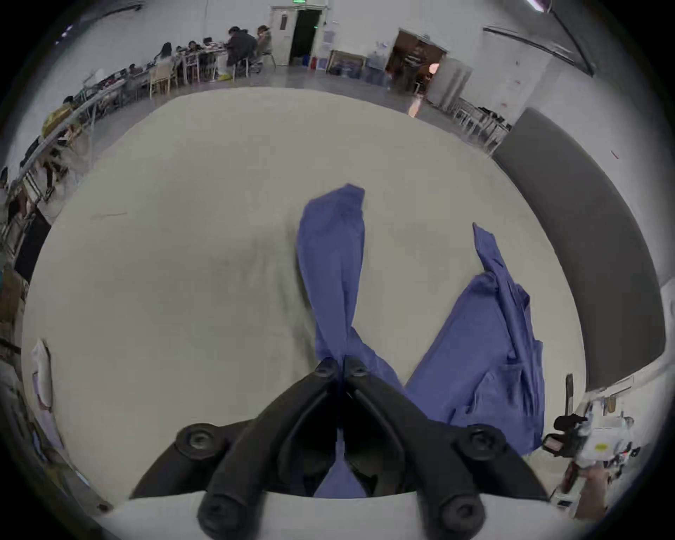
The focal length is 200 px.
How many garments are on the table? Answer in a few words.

Just one

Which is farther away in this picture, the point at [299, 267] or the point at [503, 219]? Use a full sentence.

Of the point at [299, 267] and the point at [503, 219], the one farther from the camera is the point at [503, 219].

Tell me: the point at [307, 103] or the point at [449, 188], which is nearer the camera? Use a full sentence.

Of the point at [449, 188] and the point at [307, 103], the one nearer the lens is the point at [449, 188].

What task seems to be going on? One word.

Folding

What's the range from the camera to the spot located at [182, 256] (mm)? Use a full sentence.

Measured from the camera, the spot located at [182, 256] is 232 mm away.

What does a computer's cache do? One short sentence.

It keeps frequently used data close at hand so it can be accessed faster.

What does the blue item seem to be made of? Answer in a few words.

Woven fabric

